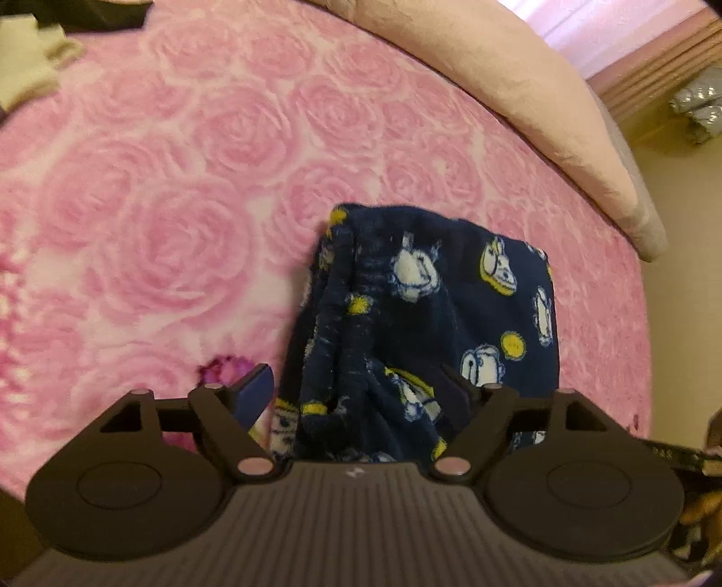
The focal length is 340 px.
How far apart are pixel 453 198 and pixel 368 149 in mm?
130

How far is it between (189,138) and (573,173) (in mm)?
747

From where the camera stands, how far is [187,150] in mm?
268

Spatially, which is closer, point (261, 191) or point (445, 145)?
point (261, 191)

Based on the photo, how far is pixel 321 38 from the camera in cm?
41.1

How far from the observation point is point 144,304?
0.722 feet

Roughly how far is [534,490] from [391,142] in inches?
16.48

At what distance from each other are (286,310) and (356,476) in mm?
222

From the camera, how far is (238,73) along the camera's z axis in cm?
32.1

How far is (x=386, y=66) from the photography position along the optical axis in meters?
0.454

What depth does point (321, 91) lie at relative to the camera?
1.214ft

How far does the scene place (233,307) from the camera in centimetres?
25.4

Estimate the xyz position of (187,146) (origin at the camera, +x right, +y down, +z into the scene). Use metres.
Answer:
(-0.158, -0.143, 0.270)

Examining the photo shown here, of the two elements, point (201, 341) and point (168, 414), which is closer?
point (168, 414)

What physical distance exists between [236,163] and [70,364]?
9.00 inches

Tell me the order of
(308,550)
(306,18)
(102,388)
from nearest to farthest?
1. (308,550)
2. (102,388)
3. (306,18)

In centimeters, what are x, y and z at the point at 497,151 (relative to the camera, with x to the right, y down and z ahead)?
(25.3, -25.8, 52.0)

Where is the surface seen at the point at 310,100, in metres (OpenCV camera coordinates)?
(-0.054, -0.239, 0.358)

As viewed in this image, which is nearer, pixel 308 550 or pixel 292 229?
pixel 308 550

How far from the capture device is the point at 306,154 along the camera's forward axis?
330 millimetres

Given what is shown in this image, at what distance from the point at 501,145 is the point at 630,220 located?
1.723 ft

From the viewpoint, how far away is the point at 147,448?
6.0 centimetres

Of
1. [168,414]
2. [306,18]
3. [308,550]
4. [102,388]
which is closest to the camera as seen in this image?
[308,550]
